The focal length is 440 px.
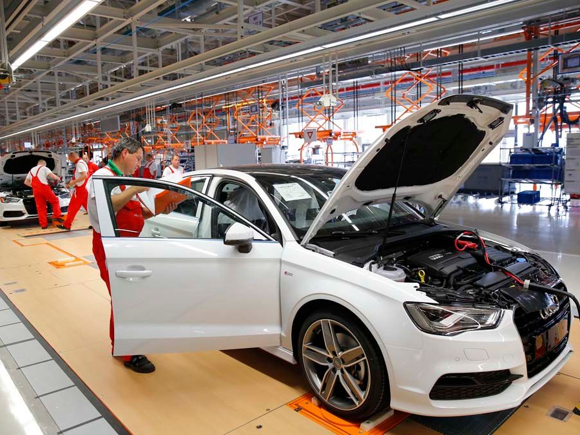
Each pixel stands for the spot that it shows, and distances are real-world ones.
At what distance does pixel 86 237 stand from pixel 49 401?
6.15 m

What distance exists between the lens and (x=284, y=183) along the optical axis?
312cm

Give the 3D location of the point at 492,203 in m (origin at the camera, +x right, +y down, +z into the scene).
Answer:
(5.60, -0.39, 12.39)

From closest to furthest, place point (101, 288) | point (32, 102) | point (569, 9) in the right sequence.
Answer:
point (101, 288) → point (569, 9) → point (32, 102)

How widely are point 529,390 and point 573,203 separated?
11.5 m

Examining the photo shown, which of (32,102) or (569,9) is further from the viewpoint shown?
(32,102)

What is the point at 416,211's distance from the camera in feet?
11.8

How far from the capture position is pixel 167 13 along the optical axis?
7.57 meters

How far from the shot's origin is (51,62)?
10.2 m

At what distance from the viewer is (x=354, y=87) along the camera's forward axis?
48.0 feet

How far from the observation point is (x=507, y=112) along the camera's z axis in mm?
2926

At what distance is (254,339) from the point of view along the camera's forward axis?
2.74 metres

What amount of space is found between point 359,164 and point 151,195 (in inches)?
63.1

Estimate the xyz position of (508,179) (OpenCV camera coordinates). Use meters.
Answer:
(5.64, -0.98, 11.54)

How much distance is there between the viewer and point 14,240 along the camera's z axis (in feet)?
27.1

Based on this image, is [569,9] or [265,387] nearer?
[265,387]

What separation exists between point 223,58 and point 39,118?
25.0ft

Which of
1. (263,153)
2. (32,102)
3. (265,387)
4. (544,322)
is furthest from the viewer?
(32,102)

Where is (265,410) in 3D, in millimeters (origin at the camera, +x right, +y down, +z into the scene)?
(-143, 1140, 2617)

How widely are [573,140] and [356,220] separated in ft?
27.5

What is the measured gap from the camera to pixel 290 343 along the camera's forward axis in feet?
8.86

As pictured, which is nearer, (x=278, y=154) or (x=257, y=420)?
(x=257, y=420)

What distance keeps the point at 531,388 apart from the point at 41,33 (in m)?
6.39
